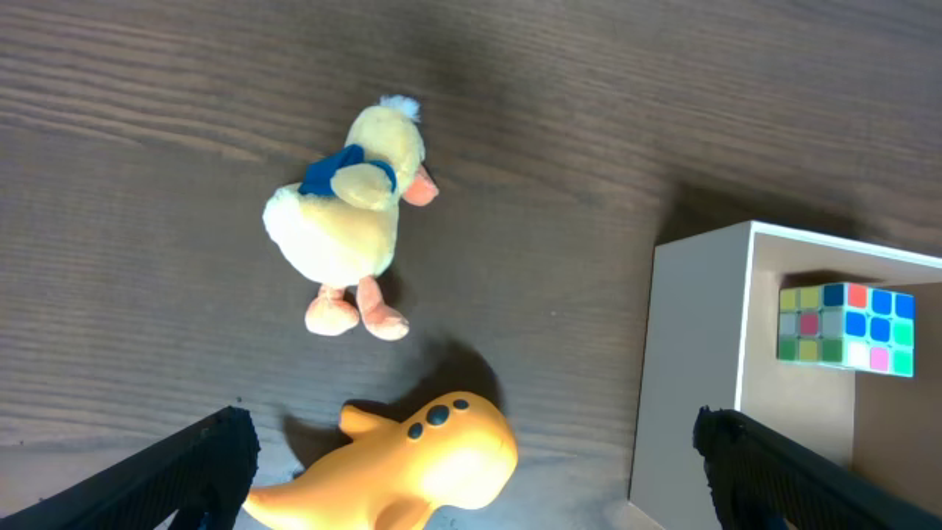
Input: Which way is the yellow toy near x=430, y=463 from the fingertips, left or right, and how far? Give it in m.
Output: Left by 0.023 metres.
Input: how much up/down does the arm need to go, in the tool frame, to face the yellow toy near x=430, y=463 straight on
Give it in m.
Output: Down by 0.137 metres.
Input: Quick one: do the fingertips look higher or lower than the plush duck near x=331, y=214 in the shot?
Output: Lower.
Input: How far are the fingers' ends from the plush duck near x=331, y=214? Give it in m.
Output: 0.194 metres.
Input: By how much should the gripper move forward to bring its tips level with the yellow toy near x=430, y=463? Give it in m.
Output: 0.114 metres.
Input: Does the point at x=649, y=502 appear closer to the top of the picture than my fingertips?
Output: No.
